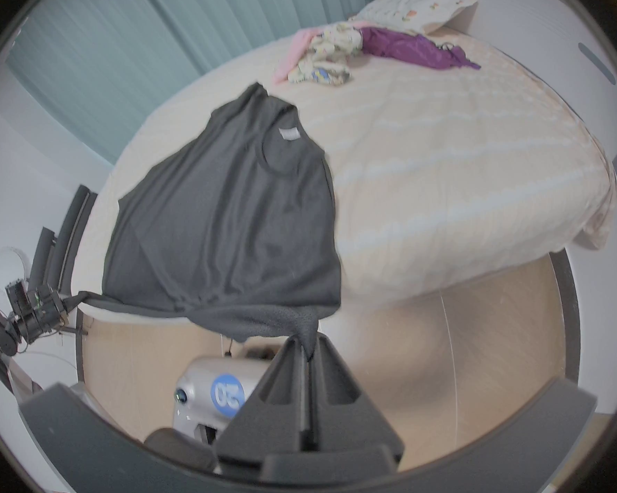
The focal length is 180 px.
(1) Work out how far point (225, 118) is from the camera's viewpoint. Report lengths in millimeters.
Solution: ~333 mm
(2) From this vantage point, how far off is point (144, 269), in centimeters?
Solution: ~23.3 cm
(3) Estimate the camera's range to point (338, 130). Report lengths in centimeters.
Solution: ~24.2 cm
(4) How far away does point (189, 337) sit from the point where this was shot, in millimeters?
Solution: ~671 mm
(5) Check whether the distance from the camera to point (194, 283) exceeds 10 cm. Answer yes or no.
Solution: yes
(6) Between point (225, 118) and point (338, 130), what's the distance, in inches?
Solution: ~11.0 in
